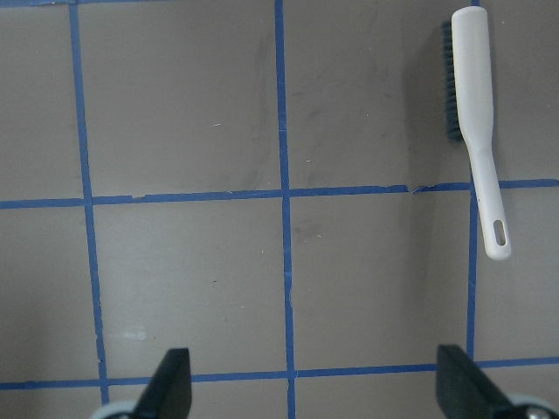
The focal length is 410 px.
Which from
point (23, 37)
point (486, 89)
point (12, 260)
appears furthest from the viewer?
point (12, 260)

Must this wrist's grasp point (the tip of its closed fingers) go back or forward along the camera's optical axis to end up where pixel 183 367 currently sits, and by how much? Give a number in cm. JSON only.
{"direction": "back", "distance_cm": 2.4}

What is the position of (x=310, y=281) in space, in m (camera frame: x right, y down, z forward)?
(0.038, 0.090, 0.518)

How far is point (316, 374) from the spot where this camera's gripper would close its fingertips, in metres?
0.41

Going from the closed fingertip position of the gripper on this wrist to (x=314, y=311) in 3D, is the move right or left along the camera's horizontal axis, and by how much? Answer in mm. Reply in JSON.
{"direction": "right", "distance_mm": 32}

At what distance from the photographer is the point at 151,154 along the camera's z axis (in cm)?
49.5

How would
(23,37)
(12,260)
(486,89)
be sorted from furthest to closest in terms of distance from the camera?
(12,260) → (23,37) → (486,89)

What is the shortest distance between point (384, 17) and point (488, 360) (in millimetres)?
460

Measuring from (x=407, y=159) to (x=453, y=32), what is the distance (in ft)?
0.49

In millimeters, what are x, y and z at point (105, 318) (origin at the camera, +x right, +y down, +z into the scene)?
(-225, 138, 518)

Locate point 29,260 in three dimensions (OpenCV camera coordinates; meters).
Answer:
(-0.316, 0.063, 0.507)

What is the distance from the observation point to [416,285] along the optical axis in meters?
0.52

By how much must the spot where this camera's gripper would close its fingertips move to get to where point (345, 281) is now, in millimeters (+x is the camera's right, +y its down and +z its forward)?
(71, 33, 359)

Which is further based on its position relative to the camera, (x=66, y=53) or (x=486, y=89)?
(x=66, y=53)

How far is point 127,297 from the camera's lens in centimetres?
51.6

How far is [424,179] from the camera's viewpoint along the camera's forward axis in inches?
19.92

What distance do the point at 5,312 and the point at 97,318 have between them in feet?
0.38

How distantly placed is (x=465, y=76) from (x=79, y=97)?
44.4 centimetres

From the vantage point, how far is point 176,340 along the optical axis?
52.4 centimetres

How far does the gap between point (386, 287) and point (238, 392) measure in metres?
0.24

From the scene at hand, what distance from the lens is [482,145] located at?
1.473 feet

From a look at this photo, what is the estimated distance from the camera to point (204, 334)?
0.52 metres

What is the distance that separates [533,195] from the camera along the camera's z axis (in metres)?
0.51

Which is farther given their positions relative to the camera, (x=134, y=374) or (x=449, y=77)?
(x=134, y=374)

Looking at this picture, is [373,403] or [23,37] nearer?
[23,37]

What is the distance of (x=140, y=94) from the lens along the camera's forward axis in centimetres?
48.7

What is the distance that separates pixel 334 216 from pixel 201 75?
0.24 metres
